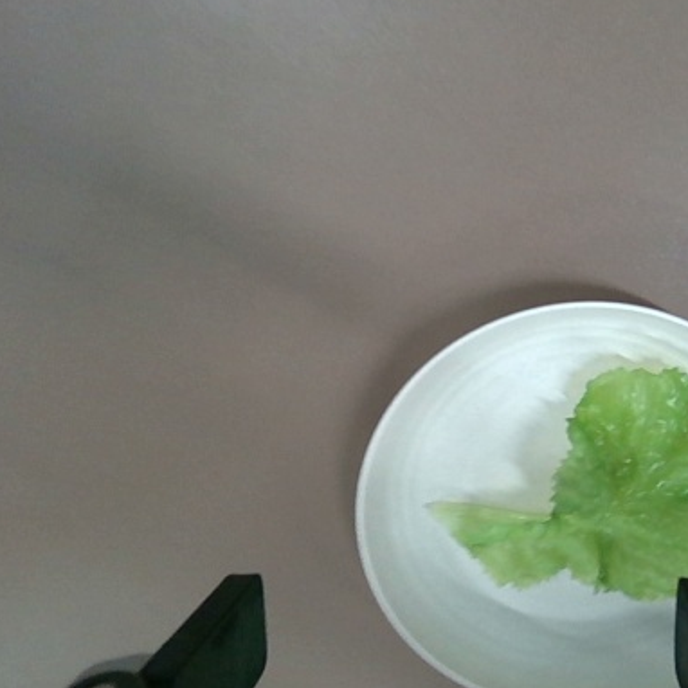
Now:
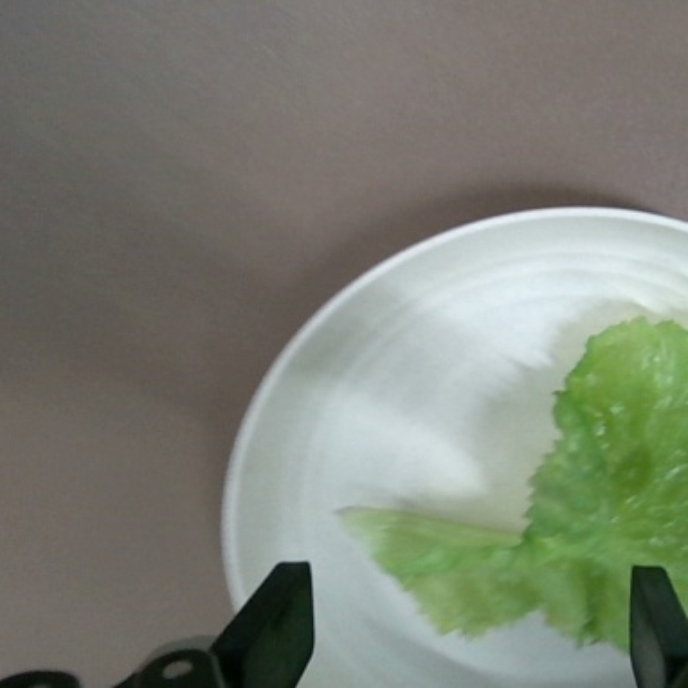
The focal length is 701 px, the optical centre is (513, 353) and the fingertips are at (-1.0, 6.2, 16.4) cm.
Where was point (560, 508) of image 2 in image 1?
[574, 494]
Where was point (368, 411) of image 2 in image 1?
[444, 436]
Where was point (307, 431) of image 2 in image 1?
[405, 452]
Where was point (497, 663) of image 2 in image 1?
[540, 608]
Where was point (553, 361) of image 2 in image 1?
[566, 396]
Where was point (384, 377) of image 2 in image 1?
[454, 413]
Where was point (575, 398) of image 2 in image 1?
[581, 422]
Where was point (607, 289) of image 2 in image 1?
[600, 347]
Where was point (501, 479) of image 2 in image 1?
[535, 477]
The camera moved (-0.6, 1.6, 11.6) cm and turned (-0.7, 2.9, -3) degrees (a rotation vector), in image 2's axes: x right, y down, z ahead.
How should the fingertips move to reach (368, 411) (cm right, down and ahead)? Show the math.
In image 1: (444, 436)
Lens distortion: small
With the camera's turn undone = (444, 436) rotated by (0.7, -2.9, 3) degrees = (404, 423)
Shift in x = 404 - 368 = 36 px
Pixels from centre = 404 - 513 = -109 px
Depth = (focal length * move right - pixels from centre * move ahead) / shift = (701 * (-0.6) - (-109) * 11.6) / 36 = (-420.6 - (-1264.4)) / 36 = 843.8 / 36 = 23.4 cm
Right of the camera = (x - centre x) * depth / focal length = (368 - 513) * 23.4 / 701 = -4.8 cm
Down from the camera = (y - centre y) * depth / focal length = (411 - 353) * 23.4 / 701 = 1.9 cm
From the fingertips = (right, down, depth) - fingertips = (-4.8, 1.9, 23.4) - (-1.0, 6.2, 16.4) = (-3.8, -4.3, 7.0) cm
Between the fingers? no
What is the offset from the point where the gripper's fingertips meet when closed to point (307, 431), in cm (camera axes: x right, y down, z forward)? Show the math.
In image 1: (405, 452)
Lens distortion: small
With the camera's turn undone = (405, 452) rotated by (0.7, -2.9, 3) degrees = (364, 437)
Shift in x = 364 - 307 = 57 px
Pixels from centre = 364 - 513 = -149 px
Depth = (focal length * move right - pixels from centre * move ahead) / shift = (701 * (-0.6) - (-149) * 11.6) / 57 = (-420.6 - (-1728.4)) / 57 = 1307.8 / 57 = 22.9 cm
Right of the camera = (x - centre x) * depth / focal length = (307 - 513) * 22.9 / 701 = -6.7 cm
Down from the camera = (y - centre y) * depth / focal length = (431 - 353) * 22.9 / 701 = 2.5 cm
From the fingertips = (right, down, depth) - fingertips = (-6.7, 2.5, 22.9) - (-1.0, 6.2, 16.4) = (-5.7, -3.7, 6.5) cm
Between the fingers? no
